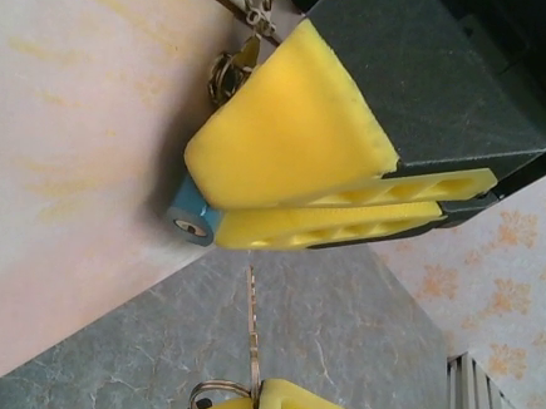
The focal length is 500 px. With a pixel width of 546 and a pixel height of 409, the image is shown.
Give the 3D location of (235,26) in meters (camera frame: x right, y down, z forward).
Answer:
(-0.009, -0.041, 0.117)

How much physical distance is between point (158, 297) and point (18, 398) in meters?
0.110

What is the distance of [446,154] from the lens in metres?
0.095

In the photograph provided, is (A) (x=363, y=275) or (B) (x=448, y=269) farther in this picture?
(B) (x=448, y=269)

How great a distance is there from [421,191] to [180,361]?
0.659 ft

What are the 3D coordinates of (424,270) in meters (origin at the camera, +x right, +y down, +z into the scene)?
(0.213, 0.093, 0.701)

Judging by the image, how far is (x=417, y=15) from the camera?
4.16 inches

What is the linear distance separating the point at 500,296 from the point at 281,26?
64.9 cm

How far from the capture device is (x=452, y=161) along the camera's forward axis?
0.313 ft

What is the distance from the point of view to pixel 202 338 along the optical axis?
295 millimetres

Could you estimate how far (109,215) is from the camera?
3.99 inches

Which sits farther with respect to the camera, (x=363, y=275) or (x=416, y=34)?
(x=363, y=275)

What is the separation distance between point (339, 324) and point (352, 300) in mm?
65

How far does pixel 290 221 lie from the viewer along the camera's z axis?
0.113m

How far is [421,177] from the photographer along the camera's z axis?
100 mm

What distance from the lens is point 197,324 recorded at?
0.301 metres

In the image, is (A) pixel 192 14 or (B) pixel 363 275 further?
(B) pixel 363 275

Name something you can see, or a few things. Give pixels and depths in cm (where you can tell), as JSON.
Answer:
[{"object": "key", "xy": [252, 328]}, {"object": "padlock", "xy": [188, 212], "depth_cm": 9.9}, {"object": "pink tin", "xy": [5, 114], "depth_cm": 7.1}]
